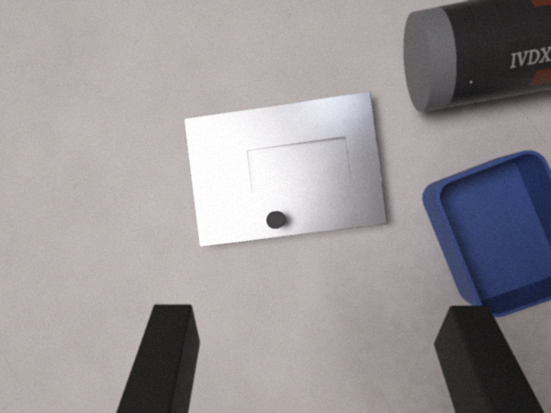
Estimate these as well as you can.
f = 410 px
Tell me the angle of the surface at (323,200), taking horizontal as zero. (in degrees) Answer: 0
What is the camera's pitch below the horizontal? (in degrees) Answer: 84
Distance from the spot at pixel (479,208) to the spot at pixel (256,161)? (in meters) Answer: 0.166
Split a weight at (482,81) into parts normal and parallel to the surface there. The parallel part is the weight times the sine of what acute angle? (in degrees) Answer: 50
